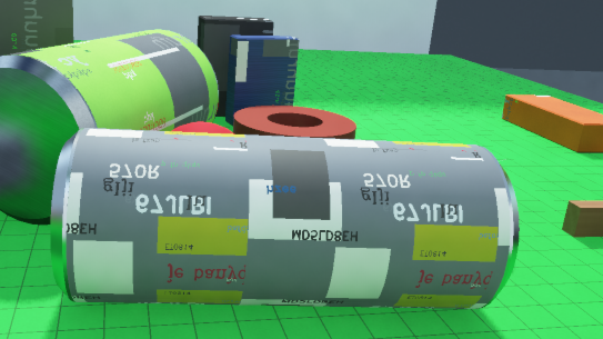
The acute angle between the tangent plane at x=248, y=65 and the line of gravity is 0 deg.
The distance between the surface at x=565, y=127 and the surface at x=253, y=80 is 20.8 cm.
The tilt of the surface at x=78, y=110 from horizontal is 68 deg.
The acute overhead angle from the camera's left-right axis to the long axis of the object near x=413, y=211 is 9 deg.
